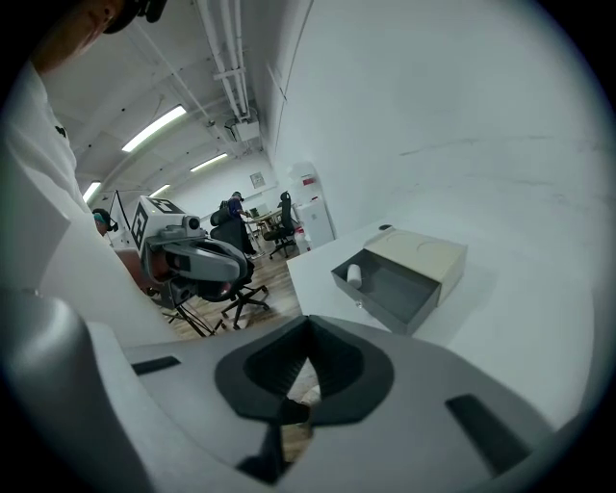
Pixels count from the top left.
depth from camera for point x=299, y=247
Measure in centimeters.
209.2 cm
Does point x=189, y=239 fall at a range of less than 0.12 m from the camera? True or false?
False
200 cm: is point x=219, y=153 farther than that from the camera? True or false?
True
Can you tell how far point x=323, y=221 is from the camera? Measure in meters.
1.609 m
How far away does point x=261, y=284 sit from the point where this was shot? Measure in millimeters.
2035 mm
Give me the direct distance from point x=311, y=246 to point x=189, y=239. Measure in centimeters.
161.8 cm
